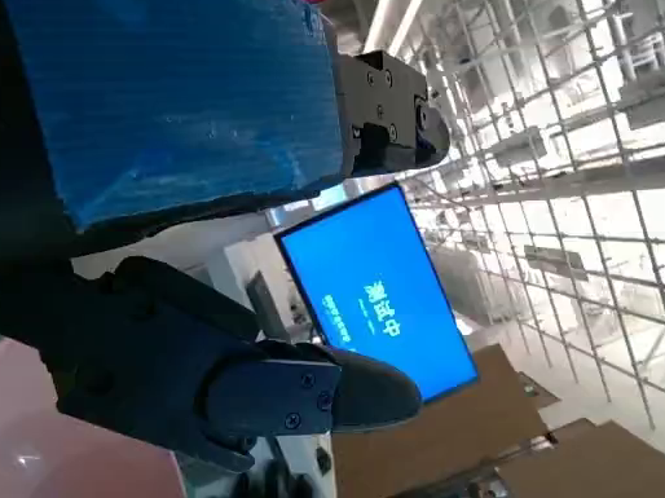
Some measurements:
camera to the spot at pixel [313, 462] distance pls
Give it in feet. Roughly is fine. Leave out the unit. 4
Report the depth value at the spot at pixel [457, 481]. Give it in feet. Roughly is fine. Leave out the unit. 11
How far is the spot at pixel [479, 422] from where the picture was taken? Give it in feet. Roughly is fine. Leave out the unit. 12
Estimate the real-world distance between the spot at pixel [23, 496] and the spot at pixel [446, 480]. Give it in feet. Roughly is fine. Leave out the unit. 12
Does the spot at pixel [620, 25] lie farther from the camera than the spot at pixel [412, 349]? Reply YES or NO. YES
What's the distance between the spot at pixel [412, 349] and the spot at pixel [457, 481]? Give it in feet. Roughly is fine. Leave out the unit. 8
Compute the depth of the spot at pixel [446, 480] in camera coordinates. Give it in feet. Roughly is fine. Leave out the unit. 11
